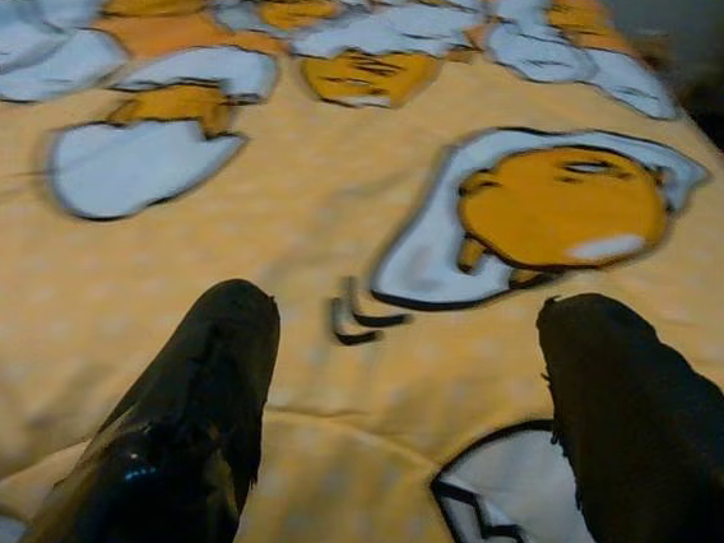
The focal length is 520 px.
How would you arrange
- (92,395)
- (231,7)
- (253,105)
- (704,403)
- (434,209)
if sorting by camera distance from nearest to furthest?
(704,403), (92,395), (434,209), (253,105), (231,7)

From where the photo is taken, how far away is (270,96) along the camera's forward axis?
42.2cm

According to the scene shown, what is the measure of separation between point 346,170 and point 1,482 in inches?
9.59

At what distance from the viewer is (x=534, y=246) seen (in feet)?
0.969

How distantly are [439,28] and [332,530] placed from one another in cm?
51.5

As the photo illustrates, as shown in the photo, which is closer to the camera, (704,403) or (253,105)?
(704,403)

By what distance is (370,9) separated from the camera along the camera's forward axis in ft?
2.037

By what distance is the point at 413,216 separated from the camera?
0.312m

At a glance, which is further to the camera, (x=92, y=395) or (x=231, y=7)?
(x=231, y=7)

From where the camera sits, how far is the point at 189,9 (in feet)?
1.935

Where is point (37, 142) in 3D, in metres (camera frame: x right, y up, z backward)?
(-0.228, 0.091, -0.364)

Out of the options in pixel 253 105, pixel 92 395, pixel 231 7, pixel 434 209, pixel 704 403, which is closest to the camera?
pixel 704 403

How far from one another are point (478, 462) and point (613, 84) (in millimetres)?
388

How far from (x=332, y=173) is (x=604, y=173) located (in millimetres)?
185

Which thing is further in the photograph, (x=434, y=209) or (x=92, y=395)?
(x=434, y=209)

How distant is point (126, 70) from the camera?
1.498ft

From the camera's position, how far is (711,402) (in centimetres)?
6.5

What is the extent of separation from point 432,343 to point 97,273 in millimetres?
179

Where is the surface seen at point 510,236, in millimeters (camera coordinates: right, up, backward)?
(87, 20, -301)

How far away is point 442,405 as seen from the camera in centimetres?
24.1

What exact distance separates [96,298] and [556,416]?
23.9cm

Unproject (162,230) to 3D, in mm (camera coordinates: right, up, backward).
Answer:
(-116, 24, -303)

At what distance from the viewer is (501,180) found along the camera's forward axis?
0.338 meters
